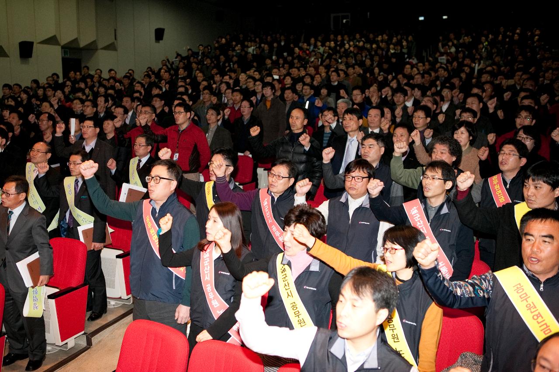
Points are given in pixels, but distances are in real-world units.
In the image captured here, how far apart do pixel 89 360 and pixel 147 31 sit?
16.5m

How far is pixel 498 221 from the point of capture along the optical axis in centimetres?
313

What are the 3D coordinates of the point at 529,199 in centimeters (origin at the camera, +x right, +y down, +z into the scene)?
(166, 9, 304)

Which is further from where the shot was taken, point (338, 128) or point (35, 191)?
point (338, 128)

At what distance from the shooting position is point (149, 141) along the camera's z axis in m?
5.18

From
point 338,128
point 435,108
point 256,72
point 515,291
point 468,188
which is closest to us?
point 515,291

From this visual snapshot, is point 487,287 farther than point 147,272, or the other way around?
point 147,272

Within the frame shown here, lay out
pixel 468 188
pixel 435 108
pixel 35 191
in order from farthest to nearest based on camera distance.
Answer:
pixel 435 108
pixel 35 191
pixel 468 188

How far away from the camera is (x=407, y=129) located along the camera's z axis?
16.7 feet

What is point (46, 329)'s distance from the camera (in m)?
3.89

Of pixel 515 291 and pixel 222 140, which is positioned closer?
pixel 515 291

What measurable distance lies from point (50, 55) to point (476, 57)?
13414mm

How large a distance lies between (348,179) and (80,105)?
22.3ft

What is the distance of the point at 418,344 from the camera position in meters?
2.36

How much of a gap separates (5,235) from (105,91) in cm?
715

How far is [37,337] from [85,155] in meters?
1.66

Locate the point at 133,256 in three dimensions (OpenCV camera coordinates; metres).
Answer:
(-1.01, 0.49, 3.18)

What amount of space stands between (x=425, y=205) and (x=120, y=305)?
3.24 meters

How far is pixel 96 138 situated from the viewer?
18.3 feet

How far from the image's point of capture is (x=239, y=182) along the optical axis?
5895mm

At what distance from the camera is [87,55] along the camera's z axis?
52.9 ft

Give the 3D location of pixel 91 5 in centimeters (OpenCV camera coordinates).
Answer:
(-636, -614, 1557)

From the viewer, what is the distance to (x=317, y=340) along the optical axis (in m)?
1.82
